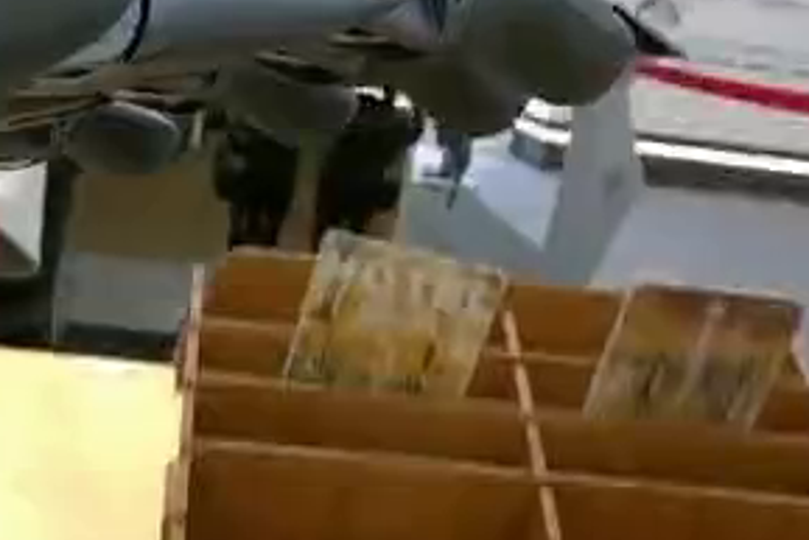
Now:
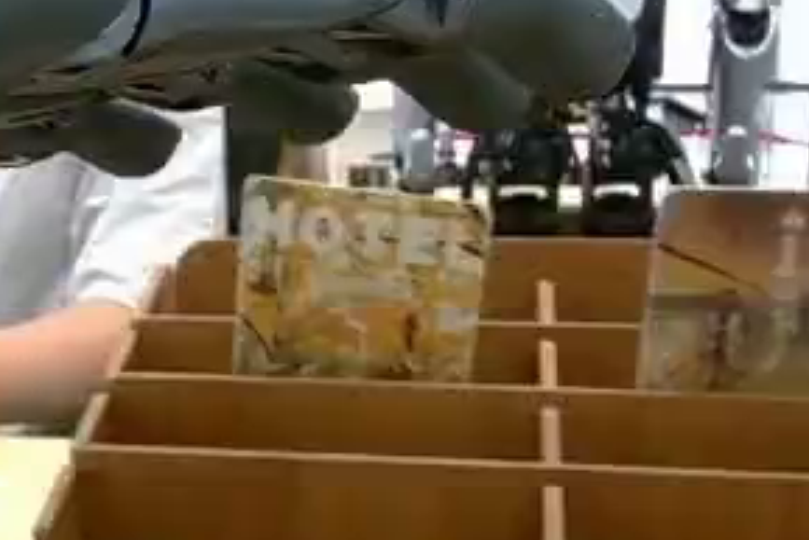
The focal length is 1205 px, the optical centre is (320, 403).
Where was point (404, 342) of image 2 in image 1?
[422, 365]
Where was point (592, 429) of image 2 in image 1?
[559, 443]
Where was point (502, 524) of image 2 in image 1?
[500, 514]
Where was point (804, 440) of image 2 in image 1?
[696, 458]
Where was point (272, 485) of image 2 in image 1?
[342, 479]
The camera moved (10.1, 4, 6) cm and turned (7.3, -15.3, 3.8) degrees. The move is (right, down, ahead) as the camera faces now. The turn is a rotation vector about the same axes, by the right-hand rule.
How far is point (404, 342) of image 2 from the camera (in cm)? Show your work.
Same point in image 1: (422, 365)
Lens distortion: small
Corrected for the turn = (422, 365) rotated by (-7.3, 15.3, -3.8) degrees = (765, 504)
Shift in x = 765 - 404 = 361 px
Pixels from centre = 765 - 320 = 445 px
Depth = (focal length * move right - pixels from centre * move ahead) / shift = (1205 * 10.1 - 445 * 6) / 361 = (12170.5 - 2670) / 361 = 9500.5 / 361 = 26.3 cm
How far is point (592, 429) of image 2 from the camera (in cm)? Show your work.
Same point in image 1: (559, 443)
Lens distortion: small
Corrected for the turn = (559, 443) rotated by (-7.3, 15.3, -3.8) degrees = (935, 581)
Shift in x = 935 - 592 = 343 px
Pixels from centre = 935 - 320 = 615 px
Depth = (focal length * move right - pixels from centre * move ahead) / shift = (1205 * 10.1 - 615 * 6) / 343 = (12170.5 - 3690) / 343 = 8480.5 / 343 = 24.7 cm
